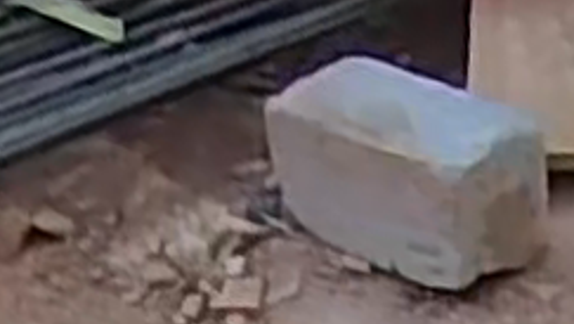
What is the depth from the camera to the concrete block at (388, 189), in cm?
118.4
